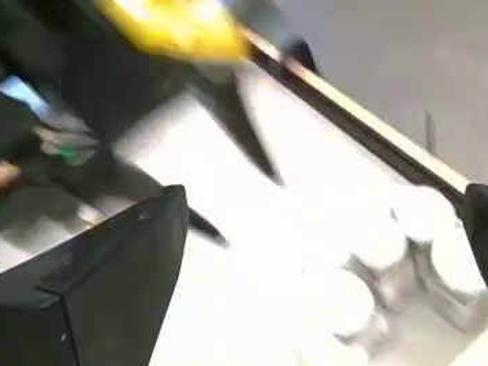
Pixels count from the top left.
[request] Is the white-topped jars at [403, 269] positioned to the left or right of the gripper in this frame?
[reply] right
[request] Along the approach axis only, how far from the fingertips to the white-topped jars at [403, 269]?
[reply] 22.1 cm
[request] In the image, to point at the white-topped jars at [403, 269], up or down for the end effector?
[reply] down
